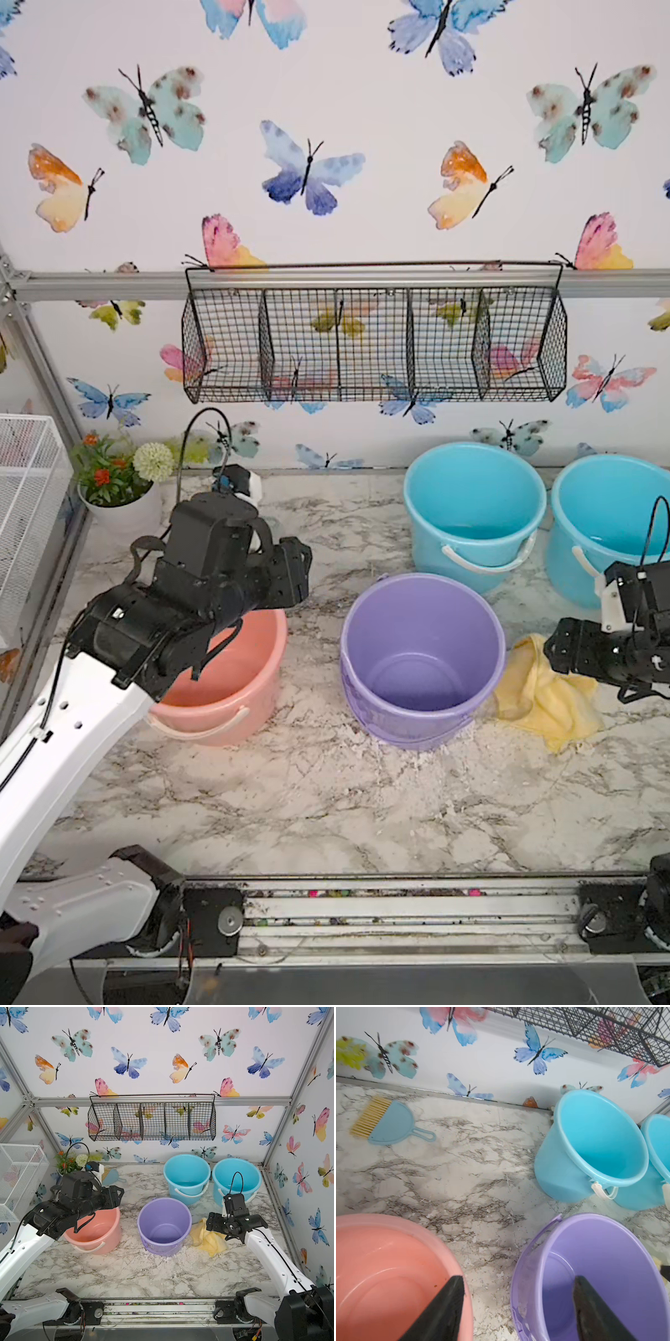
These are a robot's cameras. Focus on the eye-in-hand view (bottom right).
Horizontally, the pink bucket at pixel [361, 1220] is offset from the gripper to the left.
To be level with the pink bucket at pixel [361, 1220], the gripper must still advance 8.2 centimeters.
